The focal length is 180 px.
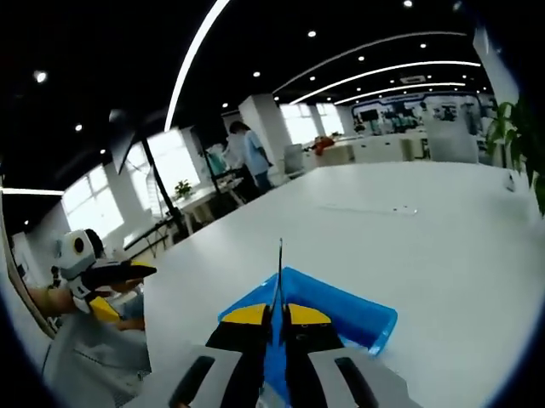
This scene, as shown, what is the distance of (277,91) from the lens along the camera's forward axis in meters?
3.595

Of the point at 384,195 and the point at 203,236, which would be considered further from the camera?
the point at 203,236

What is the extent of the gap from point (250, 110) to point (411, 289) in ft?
13.080

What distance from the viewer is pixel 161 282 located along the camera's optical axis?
0.416 m

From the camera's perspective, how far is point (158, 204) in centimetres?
66.4

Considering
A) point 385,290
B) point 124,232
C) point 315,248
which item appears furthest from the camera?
point 124,232

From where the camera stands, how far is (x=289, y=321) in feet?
0.257

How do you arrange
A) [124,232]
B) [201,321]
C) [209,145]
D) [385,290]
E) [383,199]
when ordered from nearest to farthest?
[385,290] < [201,321] < [383,199] < [209,145] < [124,232]

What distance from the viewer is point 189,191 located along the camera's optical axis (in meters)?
2.781

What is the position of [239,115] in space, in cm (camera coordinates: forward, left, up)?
(412.8, 92.1, 267.6)

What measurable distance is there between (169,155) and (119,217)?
178.6 cm

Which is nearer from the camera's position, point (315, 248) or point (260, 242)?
point (315, 248)

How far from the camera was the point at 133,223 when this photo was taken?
9.884ft

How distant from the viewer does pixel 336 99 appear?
15.963ft

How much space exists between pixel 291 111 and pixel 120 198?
16.350ft

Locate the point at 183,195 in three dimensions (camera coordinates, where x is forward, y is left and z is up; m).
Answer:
(2.712, 1.519, 0.361)

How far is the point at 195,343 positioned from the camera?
20.9 centimetres

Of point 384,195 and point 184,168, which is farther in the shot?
point 184,168

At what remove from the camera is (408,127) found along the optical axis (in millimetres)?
3268

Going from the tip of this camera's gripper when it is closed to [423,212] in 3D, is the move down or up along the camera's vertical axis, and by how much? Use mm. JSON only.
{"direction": "up", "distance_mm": 73}

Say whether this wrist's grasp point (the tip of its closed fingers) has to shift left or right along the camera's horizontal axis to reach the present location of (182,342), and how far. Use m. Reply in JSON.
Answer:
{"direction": "left", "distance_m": 0.155}

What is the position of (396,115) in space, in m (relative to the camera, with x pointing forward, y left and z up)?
(3.406, -3.242, 2.715)

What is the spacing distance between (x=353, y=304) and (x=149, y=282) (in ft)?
1.826

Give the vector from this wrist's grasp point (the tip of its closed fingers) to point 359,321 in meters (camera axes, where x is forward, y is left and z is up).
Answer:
(0.032, -0.090, -0.054)

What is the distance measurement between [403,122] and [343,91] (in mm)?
2258

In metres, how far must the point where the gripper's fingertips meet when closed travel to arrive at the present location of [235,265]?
0.292

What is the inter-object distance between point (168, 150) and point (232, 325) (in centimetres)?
433.5
